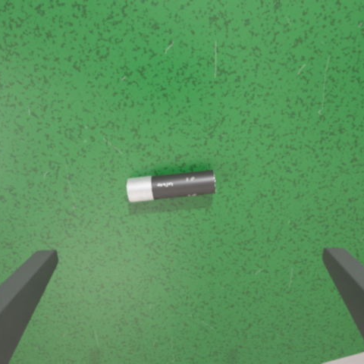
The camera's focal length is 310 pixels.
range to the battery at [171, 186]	9.0 inches
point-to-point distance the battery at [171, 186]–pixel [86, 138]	2.8 inches
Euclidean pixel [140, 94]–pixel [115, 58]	1.1 inches
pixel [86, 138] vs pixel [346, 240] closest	pixel [86, 138]
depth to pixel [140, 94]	8.6 inches
